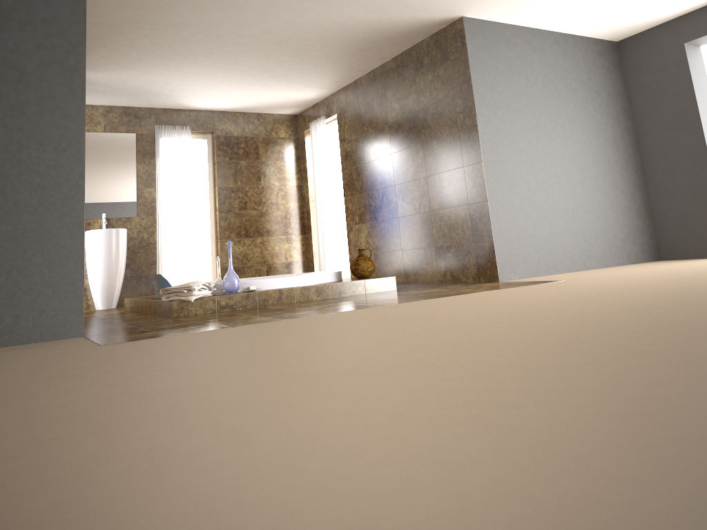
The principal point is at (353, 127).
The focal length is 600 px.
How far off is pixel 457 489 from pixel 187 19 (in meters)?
4.99

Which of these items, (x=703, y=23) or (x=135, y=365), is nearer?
(x=135, y=365)

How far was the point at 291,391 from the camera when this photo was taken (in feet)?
4.84

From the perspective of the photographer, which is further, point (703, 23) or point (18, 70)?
point (703, 23)

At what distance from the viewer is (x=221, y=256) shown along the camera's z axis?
7906 mm

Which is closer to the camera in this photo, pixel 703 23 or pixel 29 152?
pixel 29 152

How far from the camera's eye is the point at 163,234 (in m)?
7.57

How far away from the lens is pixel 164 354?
2.41 m

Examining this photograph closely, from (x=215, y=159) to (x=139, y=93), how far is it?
4.78ft

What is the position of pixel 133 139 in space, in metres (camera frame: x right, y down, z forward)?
(-2.83, 0.14, 7.68)

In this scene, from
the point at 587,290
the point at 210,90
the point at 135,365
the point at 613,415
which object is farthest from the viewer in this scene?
the point at 210,90

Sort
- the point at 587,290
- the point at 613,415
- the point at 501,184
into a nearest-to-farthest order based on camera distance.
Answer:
1. the point at 613,415
2. the point at 587,290
3. the point at 501,184

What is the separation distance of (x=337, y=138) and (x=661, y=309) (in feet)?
21.5

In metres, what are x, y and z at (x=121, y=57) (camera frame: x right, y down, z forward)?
(-2.34, -0.71, 6.03)

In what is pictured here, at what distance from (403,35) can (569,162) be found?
213cm

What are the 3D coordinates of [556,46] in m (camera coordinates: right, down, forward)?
(2.16, -0.87, 6.37)

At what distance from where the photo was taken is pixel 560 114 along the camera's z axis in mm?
6153

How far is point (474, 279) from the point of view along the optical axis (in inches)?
217

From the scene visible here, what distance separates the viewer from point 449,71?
5.91m

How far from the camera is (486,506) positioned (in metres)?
0.72

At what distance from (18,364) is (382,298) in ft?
8.42

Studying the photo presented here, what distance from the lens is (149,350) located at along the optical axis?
2.57 metres

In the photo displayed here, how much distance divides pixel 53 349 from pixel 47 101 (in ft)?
5.06
